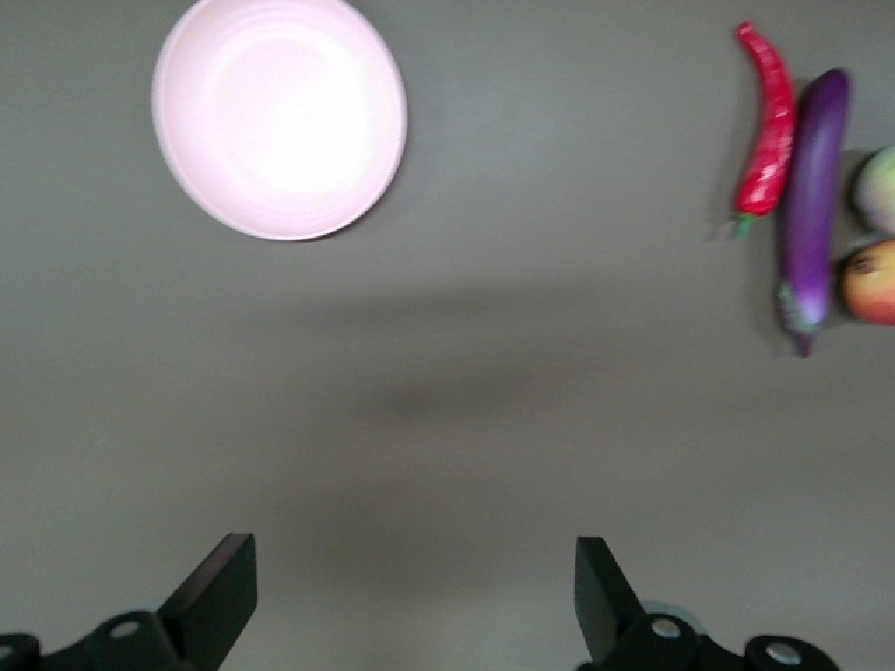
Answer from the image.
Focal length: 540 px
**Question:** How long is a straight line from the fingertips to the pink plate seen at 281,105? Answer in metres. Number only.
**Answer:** 0.407

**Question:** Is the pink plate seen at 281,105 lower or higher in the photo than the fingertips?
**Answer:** higher

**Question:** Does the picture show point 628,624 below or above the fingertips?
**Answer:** below

